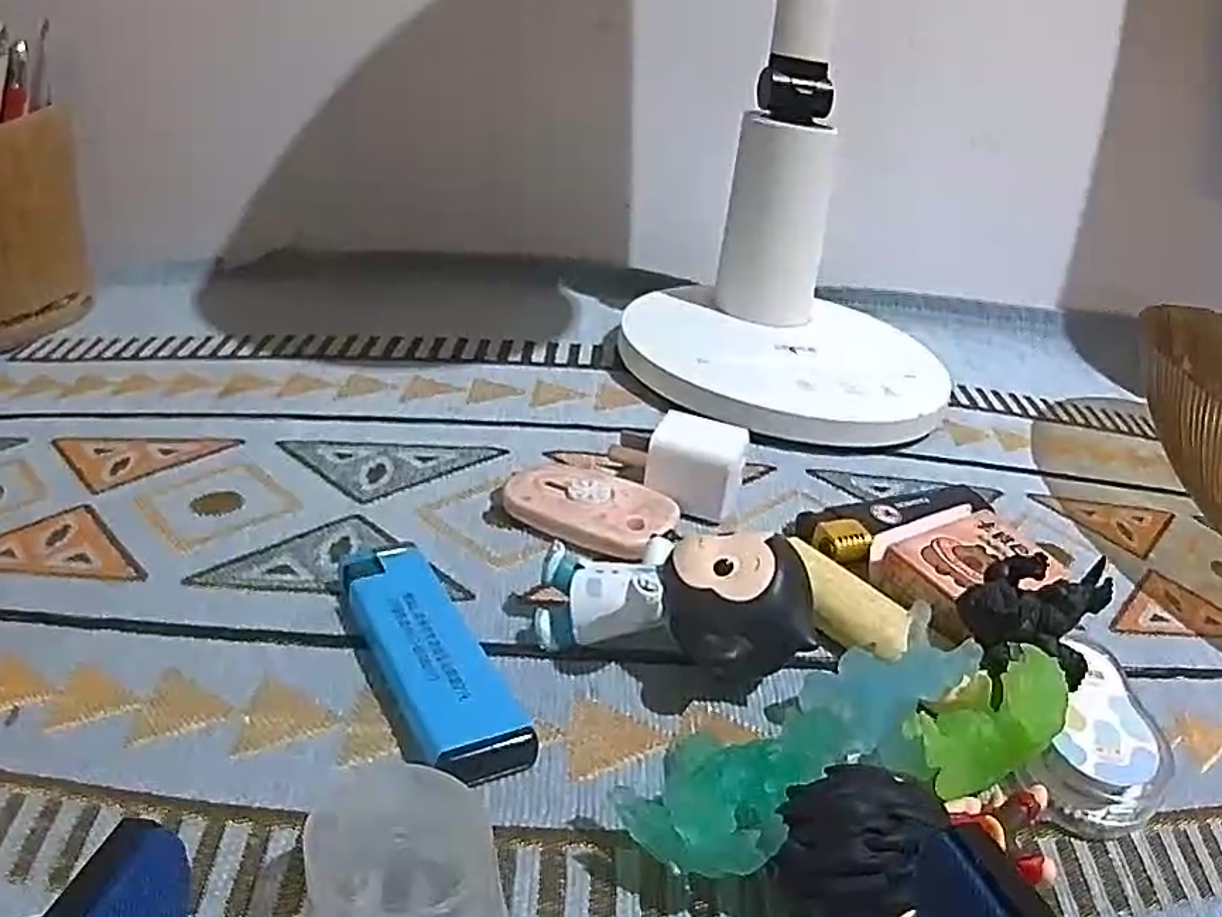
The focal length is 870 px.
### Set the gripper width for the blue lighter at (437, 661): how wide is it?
About 28 mm.

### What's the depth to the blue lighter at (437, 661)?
About 206 mm.

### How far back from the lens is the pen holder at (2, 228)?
About 354 mm.

